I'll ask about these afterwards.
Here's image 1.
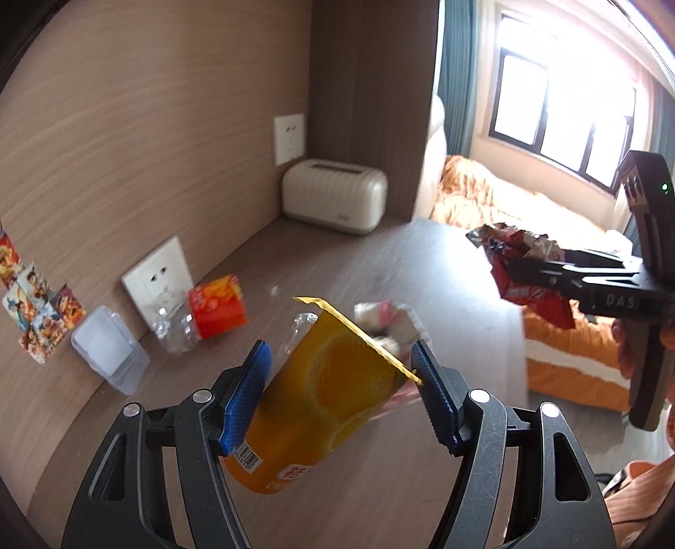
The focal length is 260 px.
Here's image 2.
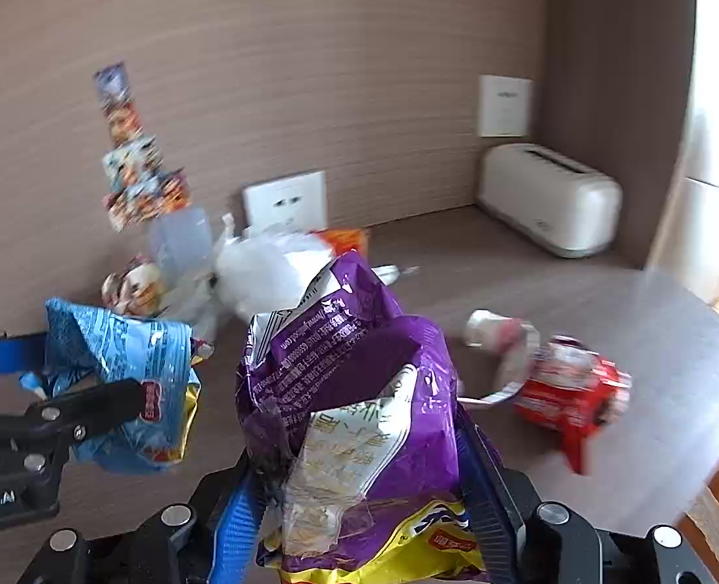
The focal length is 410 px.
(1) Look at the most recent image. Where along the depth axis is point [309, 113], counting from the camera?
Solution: 38.3 cm
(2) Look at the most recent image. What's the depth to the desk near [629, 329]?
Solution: 32.7 cm
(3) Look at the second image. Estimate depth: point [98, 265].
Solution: 35.9 cm
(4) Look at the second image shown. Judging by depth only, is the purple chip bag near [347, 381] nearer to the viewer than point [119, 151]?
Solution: yes
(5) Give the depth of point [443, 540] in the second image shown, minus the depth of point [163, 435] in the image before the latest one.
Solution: 5.1 cm
